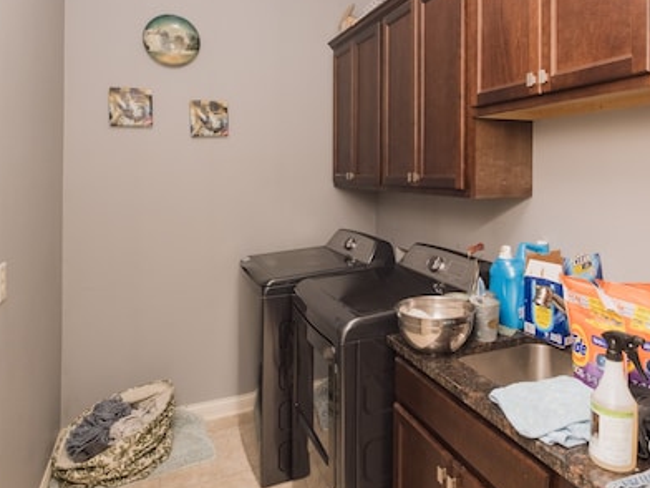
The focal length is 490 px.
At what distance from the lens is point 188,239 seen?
3.03 metres

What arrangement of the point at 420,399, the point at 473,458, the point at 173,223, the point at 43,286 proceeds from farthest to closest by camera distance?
the point at 173,223
the point at 43,286
the point at 420,399
the point at 473,458

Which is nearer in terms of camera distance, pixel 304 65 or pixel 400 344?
pixel 400 344

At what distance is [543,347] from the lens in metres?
1.48

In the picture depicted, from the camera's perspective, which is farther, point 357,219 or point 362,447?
point 357,219

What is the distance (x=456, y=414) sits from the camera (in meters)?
1.28

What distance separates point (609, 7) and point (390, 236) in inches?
83.6

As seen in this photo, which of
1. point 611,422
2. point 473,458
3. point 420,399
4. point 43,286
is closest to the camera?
point 611,422

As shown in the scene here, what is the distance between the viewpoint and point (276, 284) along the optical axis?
2363 mm

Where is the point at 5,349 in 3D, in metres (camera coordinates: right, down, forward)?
(-1.02, 0.34, 1.80)

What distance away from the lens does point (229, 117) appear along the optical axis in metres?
3.01

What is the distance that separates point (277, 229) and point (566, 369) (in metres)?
2.09

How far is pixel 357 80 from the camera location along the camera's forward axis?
2647 mm

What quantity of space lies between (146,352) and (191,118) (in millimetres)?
1375

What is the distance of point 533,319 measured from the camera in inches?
60.3

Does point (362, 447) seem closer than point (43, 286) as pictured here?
Yes

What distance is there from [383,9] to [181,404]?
2.49 metres

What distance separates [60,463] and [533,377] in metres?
2.23

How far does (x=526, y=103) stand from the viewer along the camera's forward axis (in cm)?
143

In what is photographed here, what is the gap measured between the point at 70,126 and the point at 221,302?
1251 mm

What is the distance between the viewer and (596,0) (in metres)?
1.13

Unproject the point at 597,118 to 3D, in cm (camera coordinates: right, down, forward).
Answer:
(93, -43, 152)

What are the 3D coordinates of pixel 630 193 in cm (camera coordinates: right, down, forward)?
(97, -16, 141)
